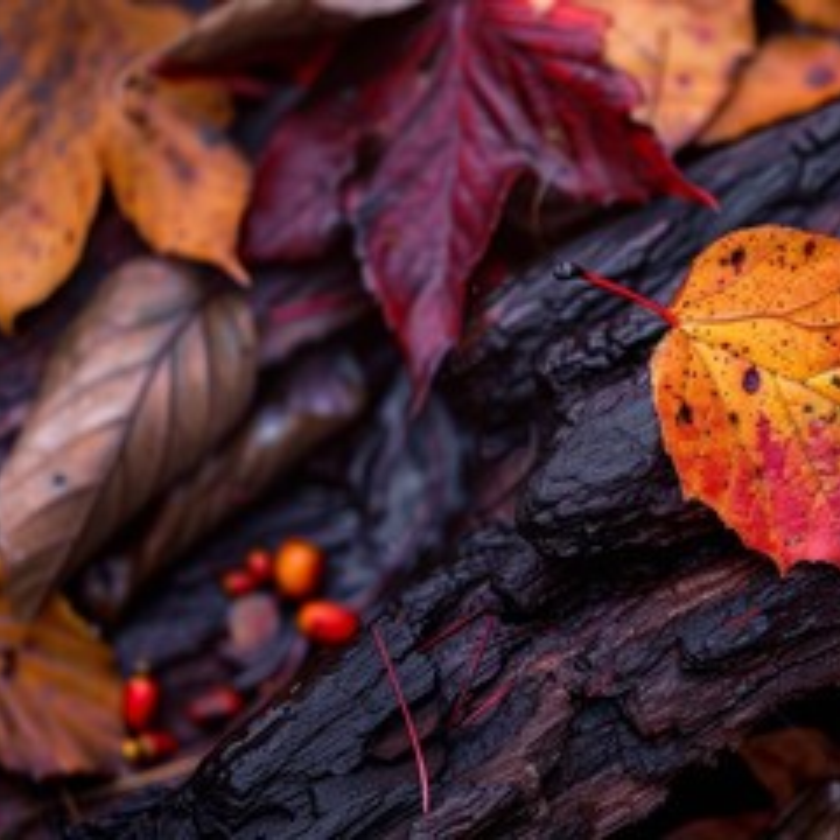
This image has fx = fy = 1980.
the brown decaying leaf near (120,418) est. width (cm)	3
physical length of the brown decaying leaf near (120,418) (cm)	7
